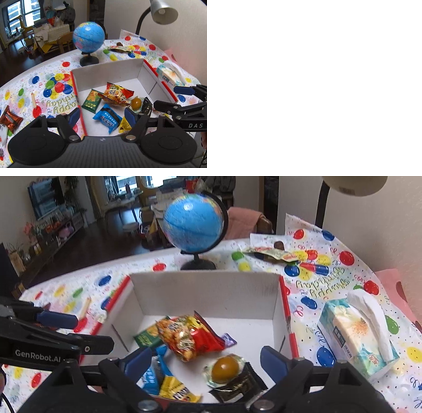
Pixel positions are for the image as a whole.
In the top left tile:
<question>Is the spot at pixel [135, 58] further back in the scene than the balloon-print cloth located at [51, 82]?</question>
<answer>Yes.</answer>
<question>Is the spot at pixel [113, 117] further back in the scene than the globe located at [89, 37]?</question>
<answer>No.</answer>
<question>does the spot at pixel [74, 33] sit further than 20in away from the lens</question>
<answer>No.</answer>
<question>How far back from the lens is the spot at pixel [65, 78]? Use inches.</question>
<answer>Depth: 15.9in.</answer>
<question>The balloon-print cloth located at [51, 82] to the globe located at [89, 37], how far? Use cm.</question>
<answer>The distance is about 24.7cm.</answer>
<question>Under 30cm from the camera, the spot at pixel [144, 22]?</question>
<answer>No.</answer>
